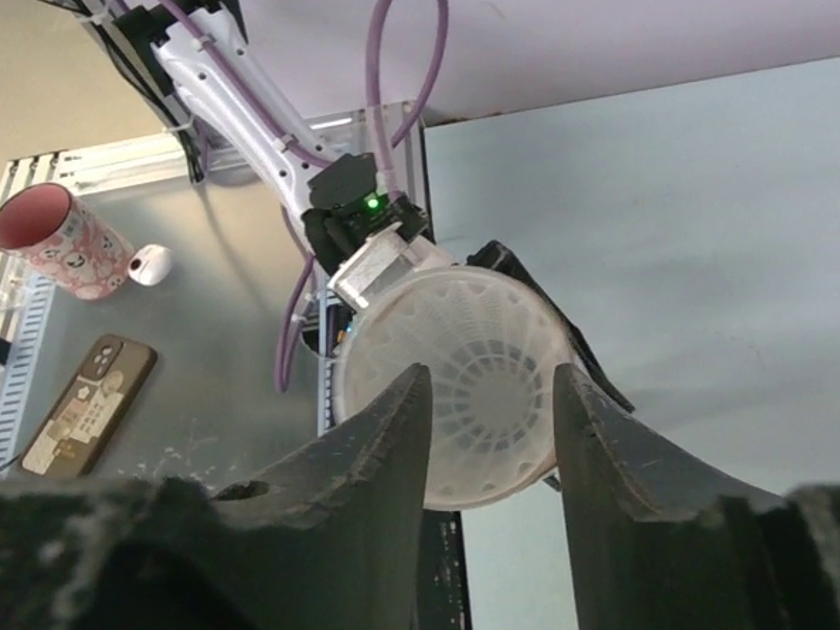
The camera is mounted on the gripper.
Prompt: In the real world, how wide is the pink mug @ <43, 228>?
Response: about 8.8 cm

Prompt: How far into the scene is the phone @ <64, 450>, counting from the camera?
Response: about 62.5 cm

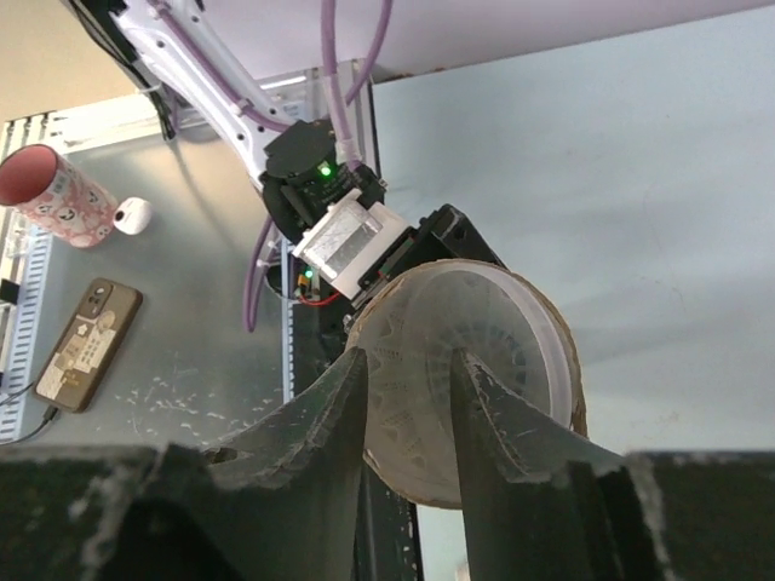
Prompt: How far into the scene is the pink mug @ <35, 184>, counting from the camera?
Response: about 60.9 cm

